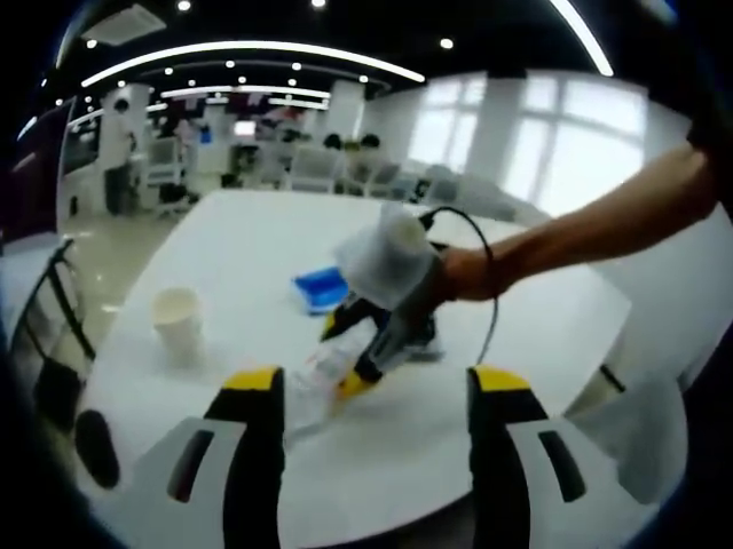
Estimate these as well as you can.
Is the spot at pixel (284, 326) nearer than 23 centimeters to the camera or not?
nope
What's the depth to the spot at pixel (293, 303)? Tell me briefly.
Maybe 40.2 centimeters.
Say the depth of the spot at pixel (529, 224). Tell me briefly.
226.6 centimeters, roughly.
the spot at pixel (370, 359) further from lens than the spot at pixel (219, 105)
nope
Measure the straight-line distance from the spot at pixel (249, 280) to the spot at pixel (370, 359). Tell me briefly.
Estimated: 31.7 centimeters.
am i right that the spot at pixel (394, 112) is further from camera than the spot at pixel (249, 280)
yep
